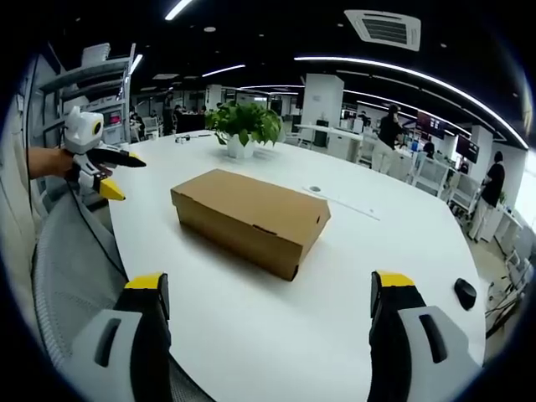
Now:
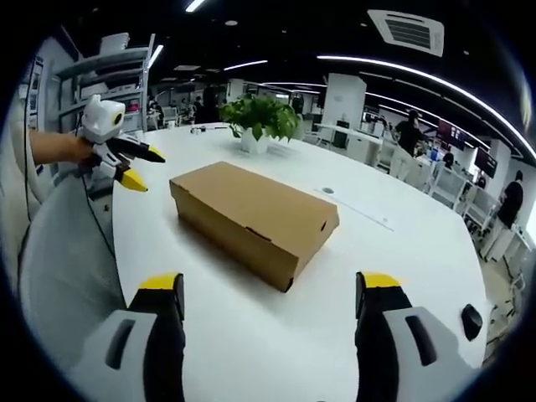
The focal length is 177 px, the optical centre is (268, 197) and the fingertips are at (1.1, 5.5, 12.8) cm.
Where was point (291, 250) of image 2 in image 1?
[295, 240]
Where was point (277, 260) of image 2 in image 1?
[282, 252]
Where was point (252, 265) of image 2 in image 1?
[258, 260]
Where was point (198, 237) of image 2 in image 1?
[204, 240]
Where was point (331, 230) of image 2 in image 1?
[324, 222]
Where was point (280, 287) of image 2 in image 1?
[286, 276]
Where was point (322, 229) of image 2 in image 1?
[318, 222]
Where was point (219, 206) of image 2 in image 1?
[223, 209]
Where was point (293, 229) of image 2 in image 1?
[293, 224]
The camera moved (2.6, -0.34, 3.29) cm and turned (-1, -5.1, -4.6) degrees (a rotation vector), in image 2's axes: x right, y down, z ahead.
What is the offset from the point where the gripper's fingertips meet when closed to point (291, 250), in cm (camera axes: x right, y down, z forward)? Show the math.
In image 1: (295, 240)
Lens distortion: small
With the camera's turn undone = (295, 240) rotated by (1, 5.1, 4.6) degrees = (308, 240)
Shift in x = 308 − 291 = 17 px
Pixels from centre = 308 − 268 = 40 px
Depth = (focal length × move right − pixels from centre × move ahead) / shift = (177 × 2.6 − 40 × 3.29) / 17 = (460.2 − 131.6) / 17 = 328.6 / 17 = 19.3 cm
Right of the camera ≈ 2.6 cm
Down from the camera ≈ 6.0 cm
Offset = (right, down, depth) − fingertips = (2.6, 6.0, 19.3) − (1.1, 5.5, 12.8) = (1.5, 0.5, 6.5) cm
Is that point where the fingertips would close? no
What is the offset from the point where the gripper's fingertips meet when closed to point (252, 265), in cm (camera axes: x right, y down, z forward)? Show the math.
In image 1: (258, 260)
Lens distortion: small
With the camera's turn undone = (258, 260) rotated by (1, 5.1, 4.6) degrees = (269, 256)
Shift in x = 269 − 252 = 17 px
Pixels from centre = 269 − 268 = 1 px
Depth = (focal length × move right − pixels from centre × move ahead) / shift = (177 × 2.6 − 1 × 3.29) / 17 = (460.2 − 3.29) / 17 = 456.91 / 17 = 26.9 cm
Right of the camera ≈ -2.7 cm
Down from the camera ≈ 11.0 cm
Offset = (right, down, depth) − fingertips = (-2.7, 11.0, 26.9) − (1.1, 5.5, 12.8) = (-3.8, 5.5, 14.1) cm
Is that point where the fingertips would close? no
